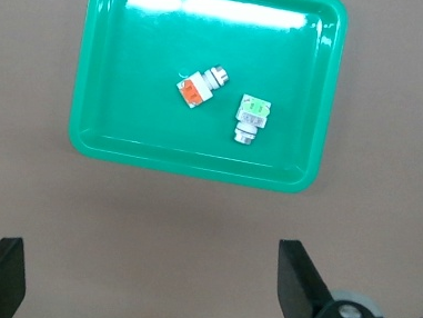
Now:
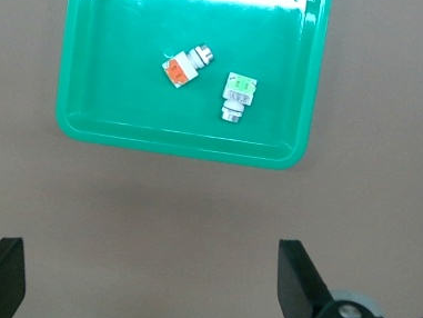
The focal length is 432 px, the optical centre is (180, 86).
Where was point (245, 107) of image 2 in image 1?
[259, 129]
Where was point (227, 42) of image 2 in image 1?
[242, 64]
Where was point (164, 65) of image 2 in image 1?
[179, 84]
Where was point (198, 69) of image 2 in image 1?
[212, 90]
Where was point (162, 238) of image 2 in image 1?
[170, 258]
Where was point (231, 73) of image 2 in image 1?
[245, 95]
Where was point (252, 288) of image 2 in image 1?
[258, 312]
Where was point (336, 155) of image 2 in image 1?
[347, 180]
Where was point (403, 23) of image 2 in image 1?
[417, 52]
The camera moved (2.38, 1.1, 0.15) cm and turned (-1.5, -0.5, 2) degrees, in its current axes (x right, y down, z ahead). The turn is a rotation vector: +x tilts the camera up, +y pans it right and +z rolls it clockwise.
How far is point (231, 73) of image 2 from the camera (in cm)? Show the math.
In image 1: (245, 95)
Lens distortion: small
Corrected for the turn = (245, 95) rotated by (1.5, 0.5, -2) degrees = (249, 81)
Disparity in x = 249 - 231 = 18 px
Pixels from centre = 249 - 180 = 69 px
Depth = (focal length × move right - pixels from centre × move ahead) / disparity = (432 × 2.38 - 69 × 0.15) / 18 = (1028.16 - 10.35) / 18 = 1017.81 / 18 = 56.5 cm
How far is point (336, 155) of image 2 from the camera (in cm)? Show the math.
In image 1: (347, 180)
Lens distortion: small
Corrected for the turn = (347, 180) rotated by (1.5, 0.5, -2) degrees = (353, 163)
Disparity in x = 353 - 336 = 17 px
Pixels from centre = 353 - 180 = 173 px
Depth = (focal length × move right - pixels from centre × move ahead) / disparity = (432 × 2.38 - 173 × 0.15) / 17 = (1028.16 - 25.95) / 17 = 1002.21 / 17 = 59.0 cm
